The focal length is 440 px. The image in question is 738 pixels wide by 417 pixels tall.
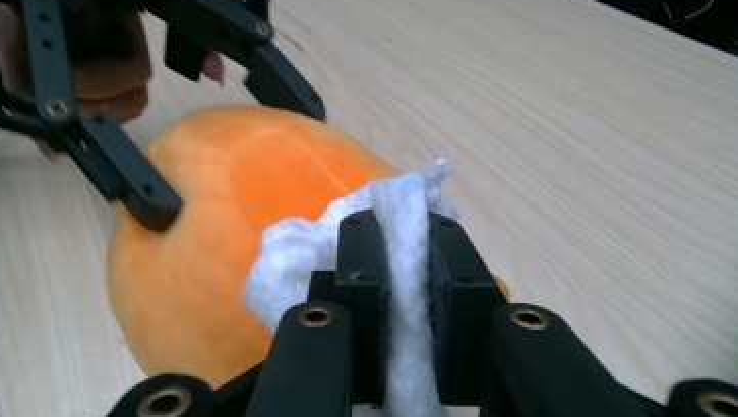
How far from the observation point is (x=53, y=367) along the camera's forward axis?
0.628 feet

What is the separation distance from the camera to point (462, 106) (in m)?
0.348

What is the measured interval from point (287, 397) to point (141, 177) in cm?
10.1

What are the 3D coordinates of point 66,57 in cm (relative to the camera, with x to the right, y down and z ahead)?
(-9.5, -4.7, 13.4)

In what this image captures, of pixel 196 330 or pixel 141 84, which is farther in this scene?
pixel 141 84

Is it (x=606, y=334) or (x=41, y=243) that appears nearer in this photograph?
(x=606, y=334)

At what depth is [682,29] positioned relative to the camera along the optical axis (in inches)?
60.58

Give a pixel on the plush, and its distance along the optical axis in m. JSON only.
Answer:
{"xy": [226, 234], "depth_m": 0.108}

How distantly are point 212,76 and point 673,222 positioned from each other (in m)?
0.274

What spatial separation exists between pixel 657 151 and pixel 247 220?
0.318m

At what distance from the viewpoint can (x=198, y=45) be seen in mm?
191

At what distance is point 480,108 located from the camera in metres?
0.348

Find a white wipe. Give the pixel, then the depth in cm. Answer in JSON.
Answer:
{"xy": [399, 245], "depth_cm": 9.2}

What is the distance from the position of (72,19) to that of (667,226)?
0.315m

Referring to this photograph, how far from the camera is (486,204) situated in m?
0.275

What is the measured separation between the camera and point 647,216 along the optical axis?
0.898 feet

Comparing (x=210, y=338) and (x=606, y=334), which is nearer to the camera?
(x=210, y=338)

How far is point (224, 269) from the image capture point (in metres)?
0.103

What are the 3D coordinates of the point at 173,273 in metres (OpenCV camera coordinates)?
(-0.050, 0.017, 0.111)
